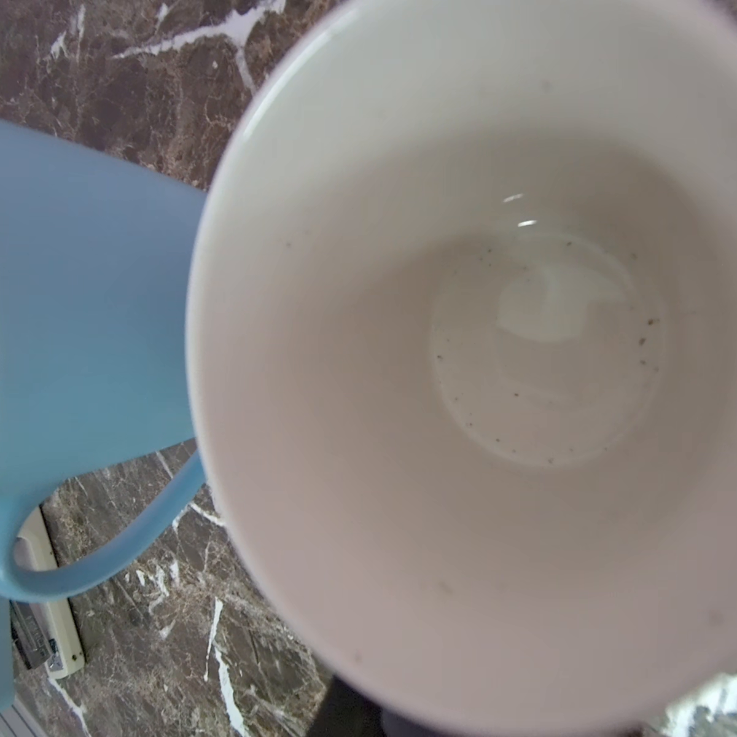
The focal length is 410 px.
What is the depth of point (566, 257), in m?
0.115
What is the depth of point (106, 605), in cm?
29.1
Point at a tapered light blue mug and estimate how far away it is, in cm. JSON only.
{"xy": [18, 244], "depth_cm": 7.4}
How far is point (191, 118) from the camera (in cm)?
20.3
